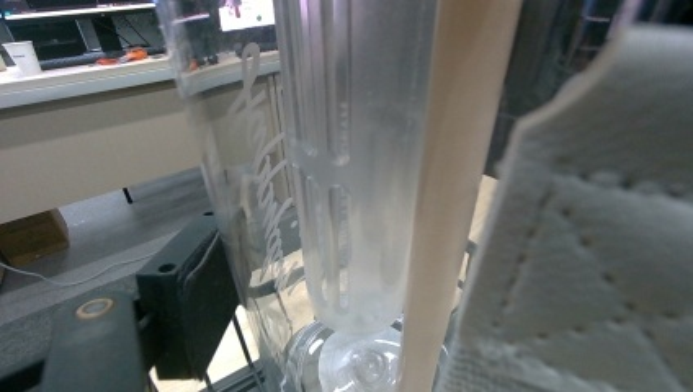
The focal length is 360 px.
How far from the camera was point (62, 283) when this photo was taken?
4.503ft

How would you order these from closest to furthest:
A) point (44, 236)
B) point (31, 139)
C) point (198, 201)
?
point (31, 139) < point (44, 236) < point (198, 201)

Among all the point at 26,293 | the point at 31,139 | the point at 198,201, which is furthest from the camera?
the point at 198,201

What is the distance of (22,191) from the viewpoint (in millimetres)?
1197

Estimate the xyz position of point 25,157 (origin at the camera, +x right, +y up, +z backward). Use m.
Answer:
(-1.065, 0.129, -1.167)

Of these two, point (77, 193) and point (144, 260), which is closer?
point (77, 193)

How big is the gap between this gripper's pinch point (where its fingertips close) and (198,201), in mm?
1930

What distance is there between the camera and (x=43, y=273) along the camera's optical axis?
142.9cm

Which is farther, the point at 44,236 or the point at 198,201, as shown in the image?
the point at 198,201

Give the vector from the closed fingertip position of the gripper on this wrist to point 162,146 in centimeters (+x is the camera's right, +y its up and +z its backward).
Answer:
(-74.1, 20.7, -129.1)

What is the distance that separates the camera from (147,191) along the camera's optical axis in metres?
2.008

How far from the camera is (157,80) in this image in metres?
1.301

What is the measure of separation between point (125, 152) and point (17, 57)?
41.0cm

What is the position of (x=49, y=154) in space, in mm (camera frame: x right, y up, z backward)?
(-1015, 144, -1203)

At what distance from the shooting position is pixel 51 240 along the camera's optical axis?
5.011ft

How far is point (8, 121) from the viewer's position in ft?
3.631

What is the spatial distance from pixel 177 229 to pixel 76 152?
1.788 ft

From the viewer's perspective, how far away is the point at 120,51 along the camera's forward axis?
4.760 feet

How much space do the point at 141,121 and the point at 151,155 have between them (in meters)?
0.138

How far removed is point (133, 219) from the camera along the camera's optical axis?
1.762 metres

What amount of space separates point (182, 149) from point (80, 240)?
0.694m

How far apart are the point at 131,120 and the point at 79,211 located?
0.896 m

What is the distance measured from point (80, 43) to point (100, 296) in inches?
152.64

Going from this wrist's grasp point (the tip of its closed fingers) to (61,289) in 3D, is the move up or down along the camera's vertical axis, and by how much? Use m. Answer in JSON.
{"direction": "down", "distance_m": 0.350}

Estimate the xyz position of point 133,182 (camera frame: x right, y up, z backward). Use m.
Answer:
(-0.841, 0.056, -1.389)

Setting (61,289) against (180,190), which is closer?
(61,289)
